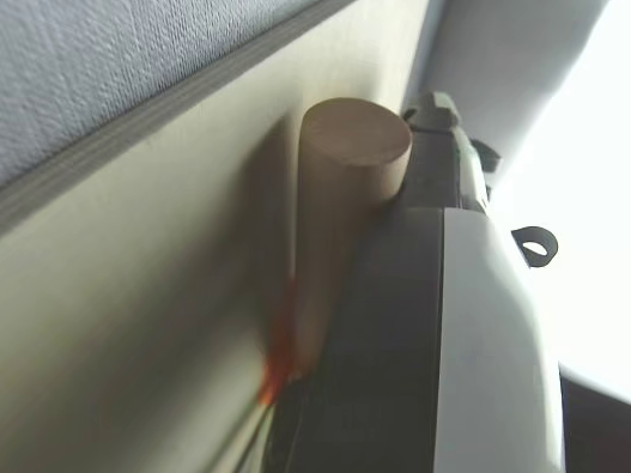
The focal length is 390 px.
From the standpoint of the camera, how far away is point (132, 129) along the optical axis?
65mm

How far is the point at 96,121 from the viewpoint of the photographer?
0.203ft

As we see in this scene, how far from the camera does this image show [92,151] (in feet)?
0.199

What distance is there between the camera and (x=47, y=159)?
0.057m

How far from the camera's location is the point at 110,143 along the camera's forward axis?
0.062m
